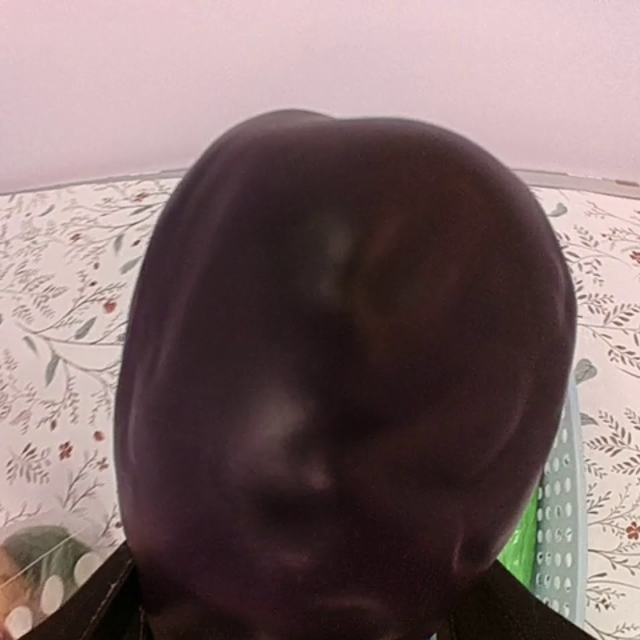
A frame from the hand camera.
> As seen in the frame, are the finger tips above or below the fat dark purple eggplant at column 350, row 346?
The finger tips appear below the fat dark purple eggplant at column 350, row 346 in the frame.
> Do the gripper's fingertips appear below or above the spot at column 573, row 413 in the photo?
The gripper's fingertips appear below the spot at column 573, row 413 in the photo.
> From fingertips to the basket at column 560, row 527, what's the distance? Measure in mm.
Estimated at 206 mm.
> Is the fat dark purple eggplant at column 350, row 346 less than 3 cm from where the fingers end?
No
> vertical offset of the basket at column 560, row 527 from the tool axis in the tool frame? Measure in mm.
Move 113 mm down.
